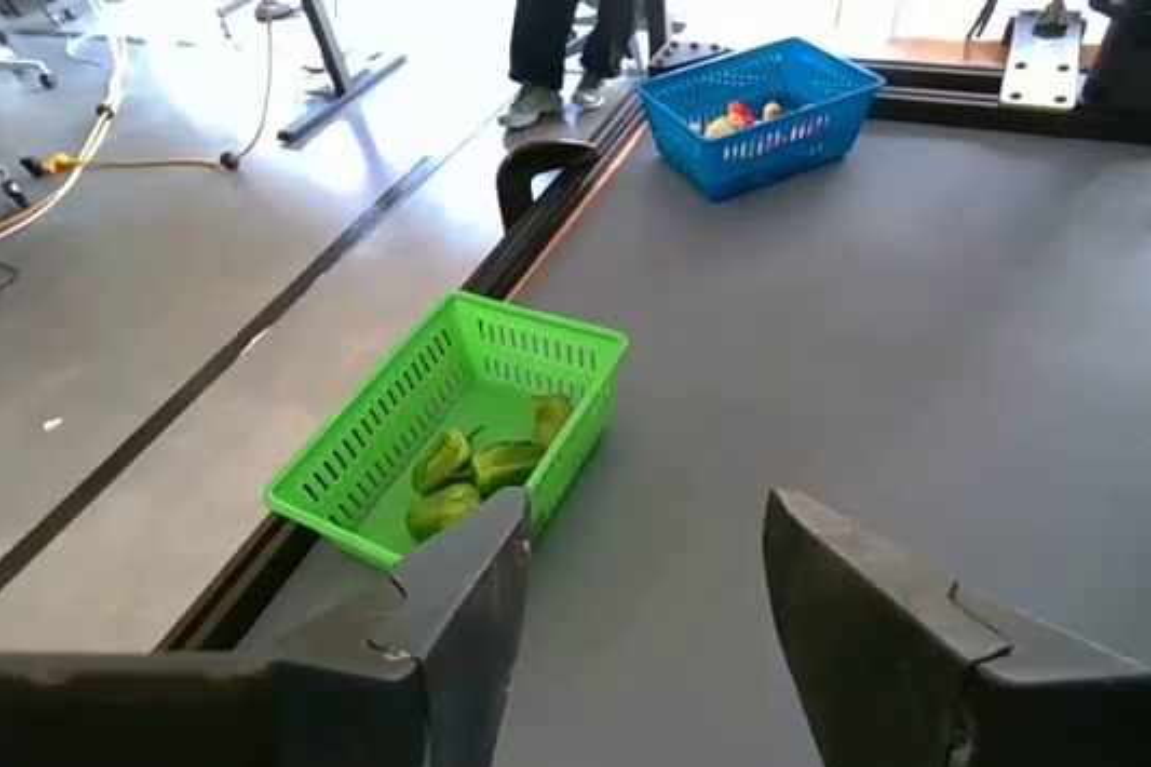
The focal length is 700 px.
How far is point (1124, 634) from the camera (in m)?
0.281
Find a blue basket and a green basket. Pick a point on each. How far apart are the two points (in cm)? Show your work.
Blue basket: at (787, 72), depth ≈ 58.6 cm
Green basket: at (489, 353), depth ≈ 40.2 cm
Gap in the image plane ≈ 33.4 cm
Depth gap = 58.6 - 40.2 = 18.4 cm
Distance = sqrt(gap in the image plane^2 + depth gap^2) = sqrt(33.4^2 + 18.4^2) = 38.1 cm
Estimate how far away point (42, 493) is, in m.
1.615
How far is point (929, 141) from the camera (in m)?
0.546
